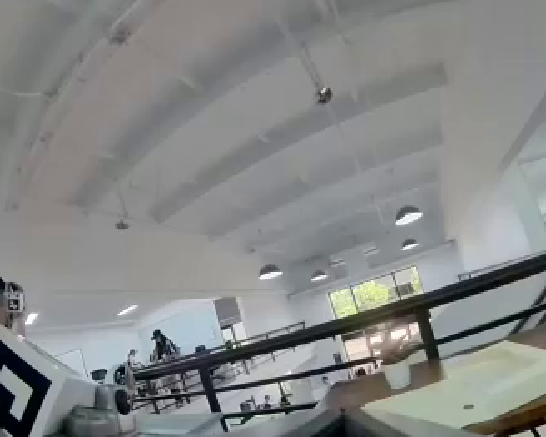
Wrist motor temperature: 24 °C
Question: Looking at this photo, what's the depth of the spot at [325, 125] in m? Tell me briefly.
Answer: About 3.70 m.

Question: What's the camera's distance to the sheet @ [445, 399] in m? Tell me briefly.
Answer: Estimated at 0.44 m.

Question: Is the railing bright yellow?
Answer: No, the railing is black.

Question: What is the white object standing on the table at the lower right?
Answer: A white cup

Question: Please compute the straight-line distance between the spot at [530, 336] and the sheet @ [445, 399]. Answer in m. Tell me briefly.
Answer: roughly 0.53 m

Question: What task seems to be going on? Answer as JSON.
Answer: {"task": "unclear; possibly handling items on a wooden table"}

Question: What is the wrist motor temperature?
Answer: 24 °C

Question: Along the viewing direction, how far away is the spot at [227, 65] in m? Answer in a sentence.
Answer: It's roughly 2.64 m from the lens.

